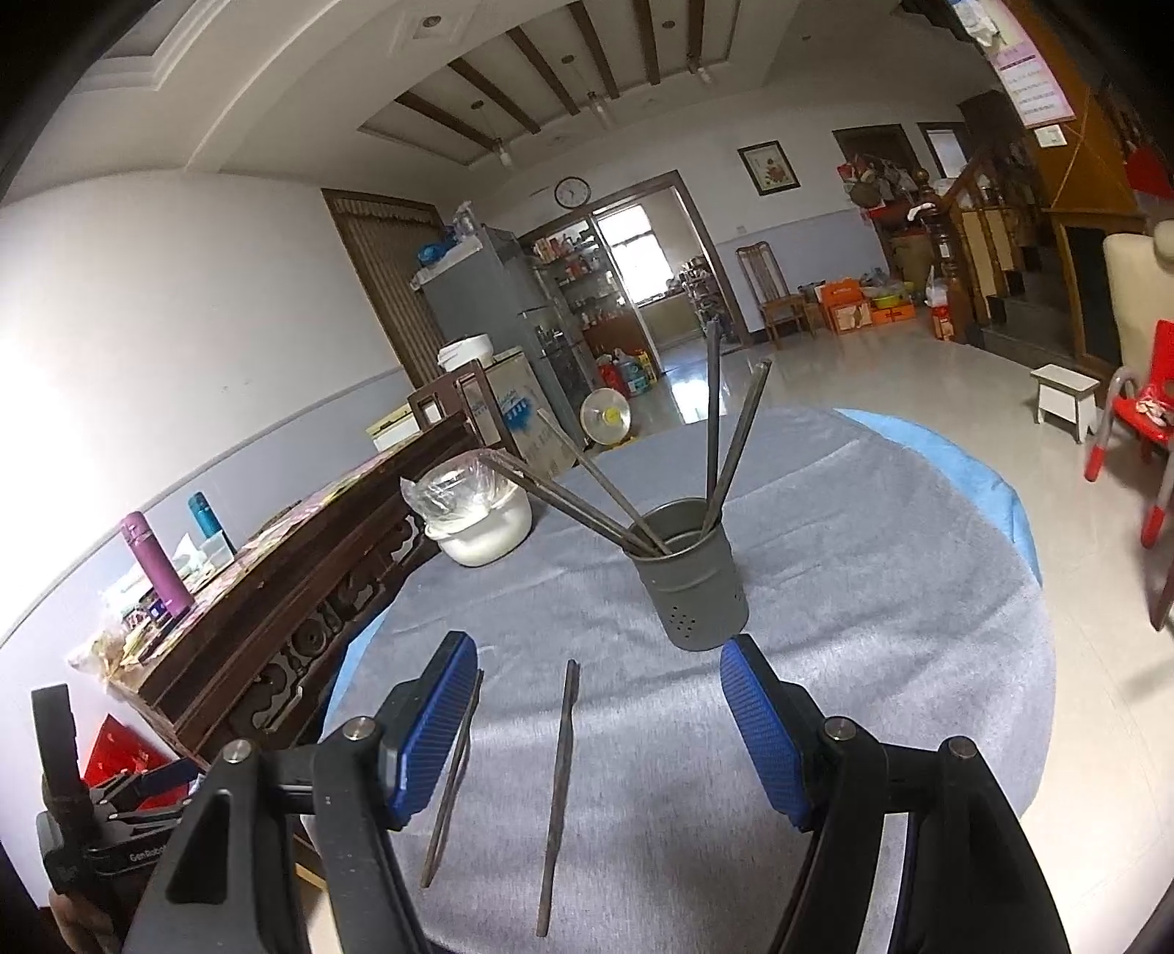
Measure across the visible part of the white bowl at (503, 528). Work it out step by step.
True size ≈ 15.3 cm
Opposite edges: (443, 550), (531, 510)
Size in pixels = √((531 - 443)² + (550 - 510)²) = 97 px
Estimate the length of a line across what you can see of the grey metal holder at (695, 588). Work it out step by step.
True size ≈ 6.9 cm
Opposite edges: (649, 596), (732, 555)
Size in pixels = √((732 - 649)² + (596 - 555)²) = 93 px
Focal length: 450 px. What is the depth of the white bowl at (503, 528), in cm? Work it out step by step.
Depth = focal length · true size / size in pixels = 450 · 15.3 / 97 = 71.0 cm
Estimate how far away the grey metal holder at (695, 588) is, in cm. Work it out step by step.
Depth = focal length · true size / size in pixels = 450 · 6.9 / 93 = 33.4 cm
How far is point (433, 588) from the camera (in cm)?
68.9
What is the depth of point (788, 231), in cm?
349.5
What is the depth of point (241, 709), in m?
0.429
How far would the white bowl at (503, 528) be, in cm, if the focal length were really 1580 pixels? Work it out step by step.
Depth = focal length · true size / size in pixels = 1580 · 15.3 / 97 = 249.2 cm
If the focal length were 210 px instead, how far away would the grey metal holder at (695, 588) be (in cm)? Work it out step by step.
Depth = focal length · true size / size in pixels = 210 · 6.9 / 93 = 15.6 cm
